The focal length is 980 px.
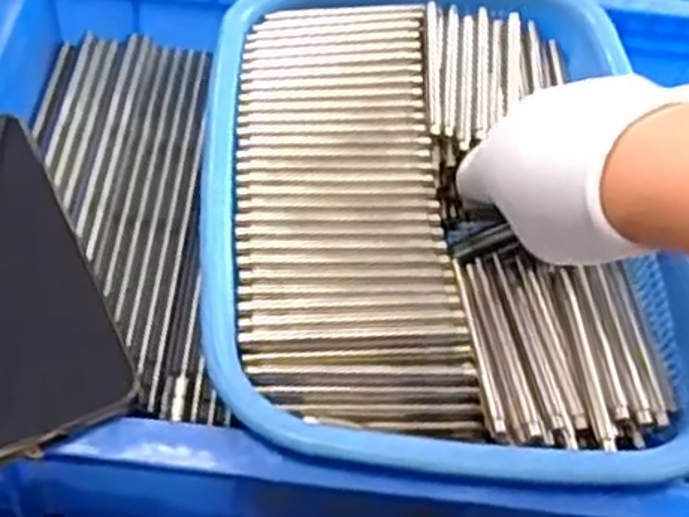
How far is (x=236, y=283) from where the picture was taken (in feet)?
1.348

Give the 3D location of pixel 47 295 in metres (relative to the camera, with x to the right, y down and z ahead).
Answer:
(-0.119, 0.014, 0.389)

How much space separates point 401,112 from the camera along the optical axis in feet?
1.612

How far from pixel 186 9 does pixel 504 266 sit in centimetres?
24.3

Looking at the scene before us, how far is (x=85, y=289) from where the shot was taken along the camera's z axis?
0.394 meters

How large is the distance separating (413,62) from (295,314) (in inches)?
6.67

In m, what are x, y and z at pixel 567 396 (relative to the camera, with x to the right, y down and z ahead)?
(0.087, 0.053, 0.409)

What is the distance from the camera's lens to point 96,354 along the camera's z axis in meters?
0.380

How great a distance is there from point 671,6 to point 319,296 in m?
0.280

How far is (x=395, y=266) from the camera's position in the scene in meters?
0.432

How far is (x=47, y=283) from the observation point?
15.40 inches

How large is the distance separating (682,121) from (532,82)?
0.556ft

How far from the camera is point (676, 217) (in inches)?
13.36

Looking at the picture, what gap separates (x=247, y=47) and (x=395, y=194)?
12.2cm

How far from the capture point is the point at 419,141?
481mm

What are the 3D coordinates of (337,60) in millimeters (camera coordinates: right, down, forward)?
(-4, -105, 508)

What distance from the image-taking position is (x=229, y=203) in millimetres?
438
